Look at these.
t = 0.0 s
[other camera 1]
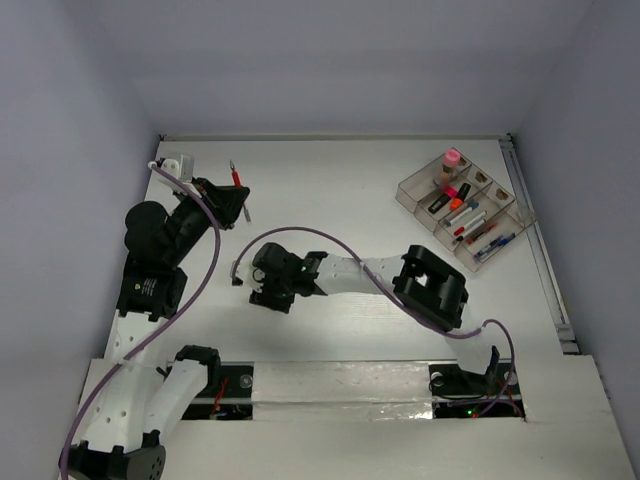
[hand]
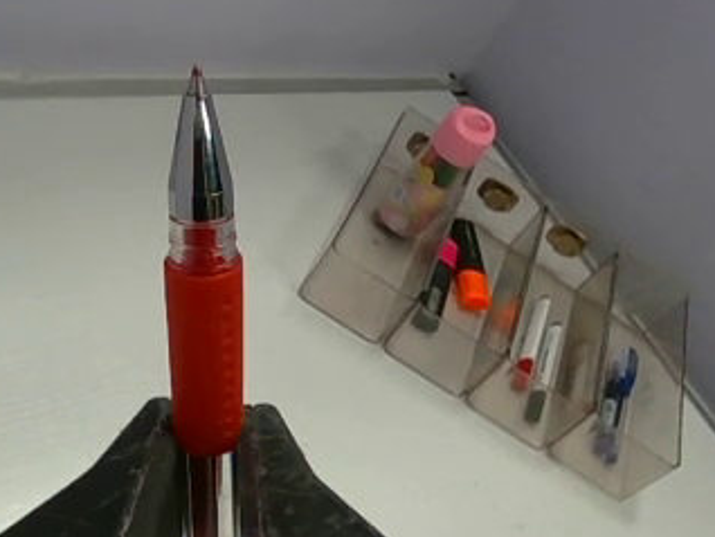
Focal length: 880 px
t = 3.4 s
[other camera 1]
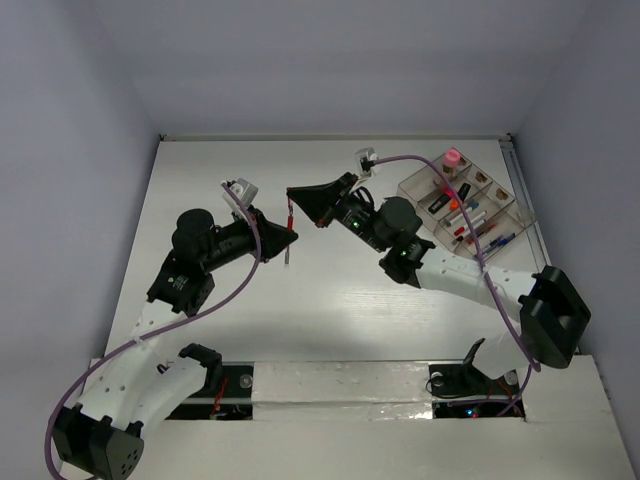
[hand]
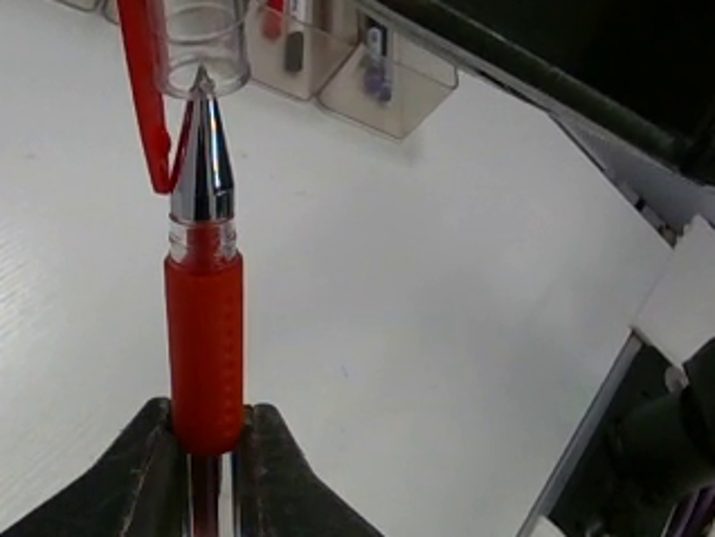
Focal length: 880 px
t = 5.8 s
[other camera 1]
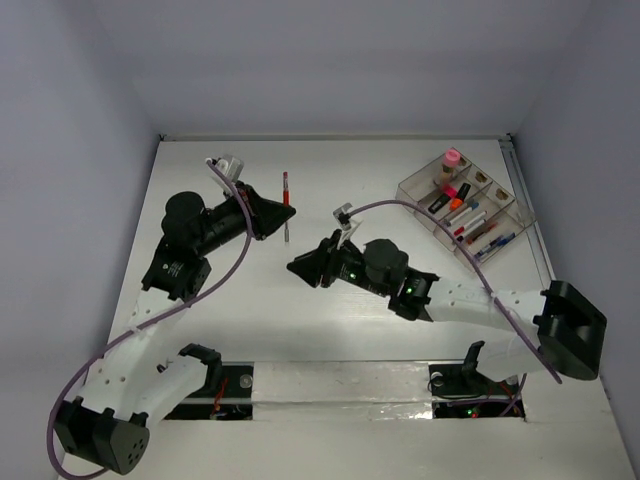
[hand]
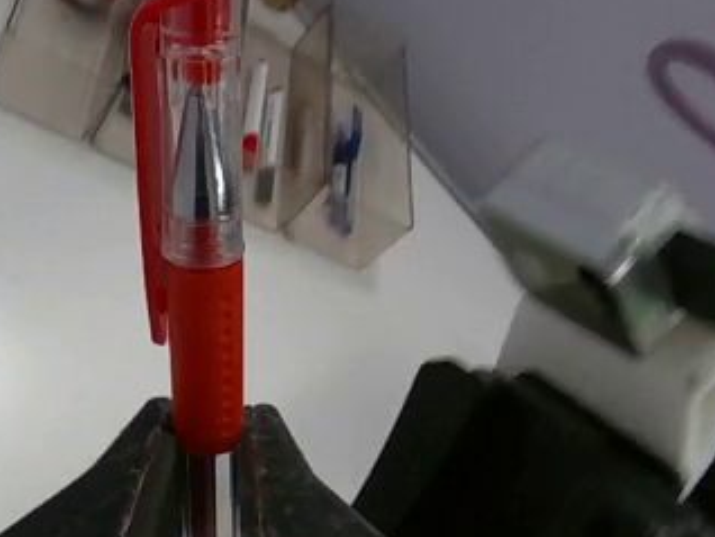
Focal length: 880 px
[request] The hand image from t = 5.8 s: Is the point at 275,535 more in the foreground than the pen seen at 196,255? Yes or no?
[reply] Yes
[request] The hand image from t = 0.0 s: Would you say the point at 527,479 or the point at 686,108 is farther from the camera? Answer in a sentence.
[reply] The point at 686,108 is more distant.
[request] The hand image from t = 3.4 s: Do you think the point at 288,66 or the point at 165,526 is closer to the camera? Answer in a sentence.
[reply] That's the point at 165,526.
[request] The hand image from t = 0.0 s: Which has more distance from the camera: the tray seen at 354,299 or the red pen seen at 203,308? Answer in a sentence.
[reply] That's the tray.
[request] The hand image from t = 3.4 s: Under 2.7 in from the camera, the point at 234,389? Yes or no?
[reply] No
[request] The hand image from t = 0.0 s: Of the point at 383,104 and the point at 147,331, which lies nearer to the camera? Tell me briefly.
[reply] Should be the point at 147,331.
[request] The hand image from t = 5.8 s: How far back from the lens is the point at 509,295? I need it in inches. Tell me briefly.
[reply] Roughly 31.8 in from the viewpoint.
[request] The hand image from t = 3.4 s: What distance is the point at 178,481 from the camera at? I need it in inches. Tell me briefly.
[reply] Roughly 4.8 in from the viewpoint.
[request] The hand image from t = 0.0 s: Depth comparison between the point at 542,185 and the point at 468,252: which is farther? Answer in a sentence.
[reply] It would be the point at 542,185.
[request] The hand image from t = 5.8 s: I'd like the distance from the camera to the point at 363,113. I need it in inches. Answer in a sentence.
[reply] The depth is 31.6 in.
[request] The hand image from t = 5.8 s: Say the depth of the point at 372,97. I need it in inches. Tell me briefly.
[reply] Somewhere near 31.2 in.
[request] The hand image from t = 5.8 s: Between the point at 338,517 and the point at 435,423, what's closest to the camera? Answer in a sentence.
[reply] It looks like the point at 338,517 is nearer.
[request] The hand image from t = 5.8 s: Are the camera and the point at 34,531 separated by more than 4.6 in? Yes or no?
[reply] No
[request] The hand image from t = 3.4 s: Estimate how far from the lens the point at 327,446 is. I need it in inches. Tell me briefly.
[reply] Maybe 19.0 in.
